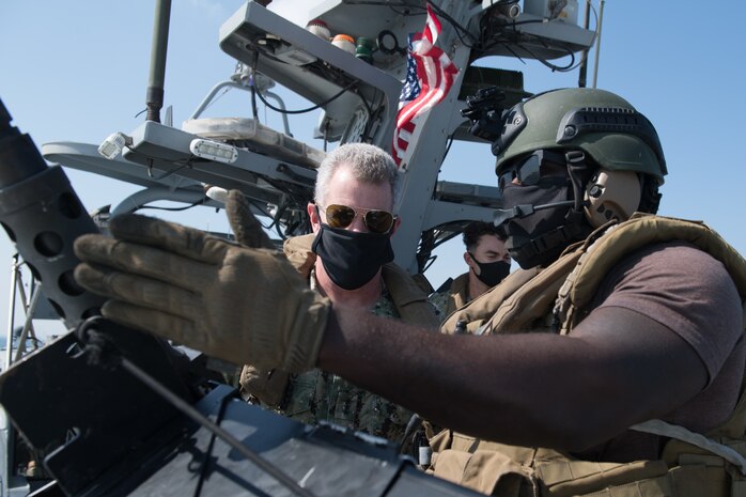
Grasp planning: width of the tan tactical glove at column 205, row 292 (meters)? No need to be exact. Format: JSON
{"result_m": 0.1}
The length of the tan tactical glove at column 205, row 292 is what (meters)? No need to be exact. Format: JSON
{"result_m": 0.3}
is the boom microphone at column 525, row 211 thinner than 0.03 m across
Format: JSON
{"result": true}
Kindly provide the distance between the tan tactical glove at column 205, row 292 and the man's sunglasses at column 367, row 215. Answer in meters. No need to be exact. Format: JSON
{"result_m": 0.8}
